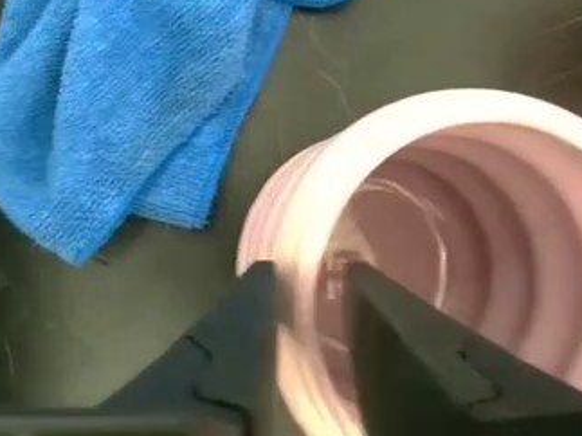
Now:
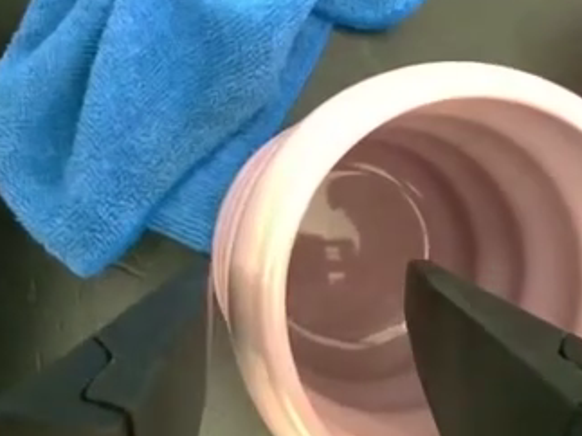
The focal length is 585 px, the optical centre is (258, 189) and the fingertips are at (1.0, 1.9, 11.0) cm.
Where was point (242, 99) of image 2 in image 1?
[210, 83]
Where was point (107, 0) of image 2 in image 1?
[72, 4]
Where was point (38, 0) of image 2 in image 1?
[10, 12]
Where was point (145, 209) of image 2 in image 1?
[126, 196]
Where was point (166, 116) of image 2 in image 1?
[139, 106]
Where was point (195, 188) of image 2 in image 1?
[174, 171]
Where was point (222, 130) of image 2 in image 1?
[195, 115]
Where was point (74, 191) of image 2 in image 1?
[57, 184]
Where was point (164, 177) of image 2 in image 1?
[143, 164]
